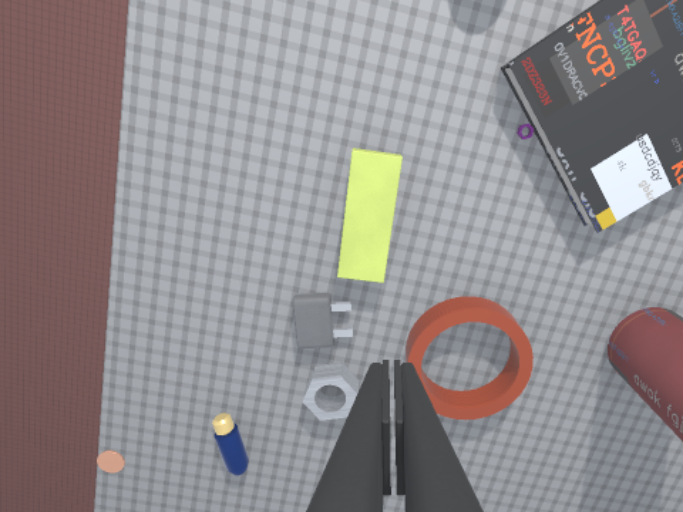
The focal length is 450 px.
<question>Can you tell how far the surface at (433, 86) is from the camera? Use a full sentence.</question>
<answer>Measured from the camera, the surface at (433, 86) is 0.301 meters away.</answer>
<question>Can you tell how far the block located at (369, 215) is from the camera? Use a full sentence.</question>
<answer>The image puts the block located at (369, 215) at a depth of 0.309 meters.</answer>
<question>Now determine: the plug located at (318, 320) or the surface at (40, 342), which is farther from the camera? Use a full sentence.</question>
<answer>Between the plug located at (318, 320) and the surface at (40, 342), the object deeper in the scene is the surface at (40, 342).</answer>
<question>Please report how much more distance separates the camera from the surface at (231, 441) than from the nut located at (530, 131). Use a full sentence.</question>
<answer>Seen from the camera, the surface at (231, 441) lies further off than the nut located at (530, 131) by about 0.076 meters.</answer>
